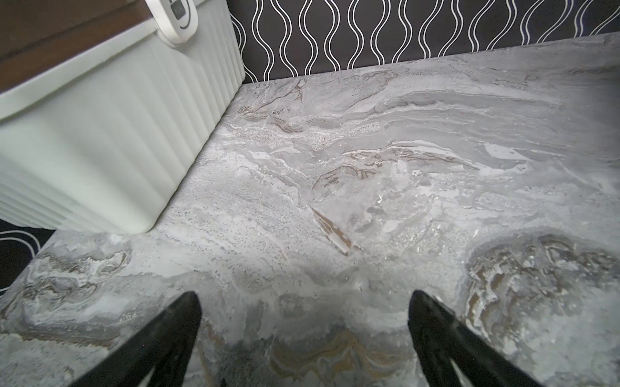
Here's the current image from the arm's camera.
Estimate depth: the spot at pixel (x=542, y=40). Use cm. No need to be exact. The camera sees the spot at pixel (x=542, y=40) at a depth of 35 centimetres.
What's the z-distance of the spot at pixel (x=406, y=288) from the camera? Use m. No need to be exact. The estimated depth of the spot at pixel (x=406, y=288) from the camera is 0.15 metres.
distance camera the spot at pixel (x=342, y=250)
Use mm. The spot at pixel (x=342, y=250) has a depth from the camera of 172 millimetres.
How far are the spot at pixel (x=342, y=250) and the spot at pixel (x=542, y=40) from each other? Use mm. As the crow flies, the spot at pixel (x=342, y=250) to the spot at pixel (x=542, y=40) is 484 millimetres.
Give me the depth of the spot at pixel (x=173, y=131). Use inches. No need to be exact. The depth of the spot at pixel (x=173, y=131) is 9 inches.
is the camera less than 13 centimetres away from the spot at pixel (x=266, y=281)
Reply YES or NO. NO
